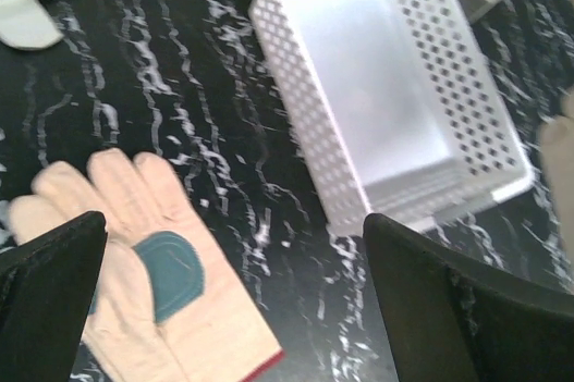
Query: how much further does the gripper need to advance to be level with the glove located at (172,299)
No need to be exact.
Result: 0.07 metres.
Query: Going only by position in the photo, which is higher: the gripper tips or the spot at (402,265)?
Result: The gripper tips.
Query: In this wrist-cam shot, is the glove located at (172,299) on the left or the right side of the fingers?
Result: Left.
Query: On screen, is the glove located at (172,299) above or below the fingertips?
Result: Below.
